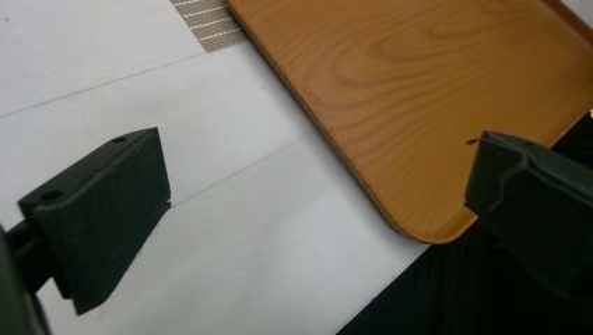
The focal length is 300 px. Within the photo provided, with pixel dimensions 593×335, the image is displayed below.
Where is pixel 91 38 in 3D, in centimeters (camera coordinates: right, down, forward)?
(-13.4, -8.5, 19.8)

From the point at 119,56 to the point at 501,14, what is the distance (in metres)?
0.382

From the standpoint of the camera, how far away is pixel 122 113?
182mm

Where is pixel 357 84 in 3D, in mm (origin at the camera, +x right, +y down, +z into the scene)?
(48, -64, 235)

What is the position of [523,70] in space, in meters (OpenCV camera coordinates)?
(0.228, -0.097, 0.299)

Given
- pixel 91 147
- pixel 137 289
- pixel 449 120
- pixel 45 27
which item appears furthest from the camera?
pixel 449 120

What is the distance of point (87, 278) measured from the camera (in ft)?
0.197

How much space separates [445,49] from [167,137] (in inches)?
10.09

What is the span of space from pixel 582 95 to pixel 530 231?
345 mm

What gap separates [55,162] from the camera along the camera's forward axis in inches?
6.30

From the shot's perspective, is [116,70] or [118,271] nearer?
[118,271]

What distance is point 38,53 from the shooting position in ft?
0.602

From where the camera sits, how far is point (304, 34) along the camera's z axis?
0.801 ft

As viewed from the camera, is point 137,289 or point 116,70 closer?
point 137,289

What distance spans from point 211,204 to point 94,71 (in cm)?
11.4

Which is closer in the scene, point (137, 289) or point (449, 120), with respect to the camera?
point (137, 289)

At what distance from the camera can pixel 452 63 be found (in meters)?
0.275

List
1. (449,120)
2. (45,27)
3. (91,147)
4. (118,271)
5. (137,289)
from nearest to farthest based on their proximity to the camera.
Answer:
(118,271), (137,289), (91,147), (45,27), (449,120)

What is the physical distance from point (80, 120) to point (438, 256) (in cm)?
23.7

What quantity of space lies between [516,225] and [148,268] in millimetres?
153

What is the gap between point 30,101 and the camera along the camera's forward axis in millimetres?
170

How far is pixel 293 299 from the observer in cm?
16.1

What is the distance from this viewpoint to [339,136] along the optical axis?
0.692 feet
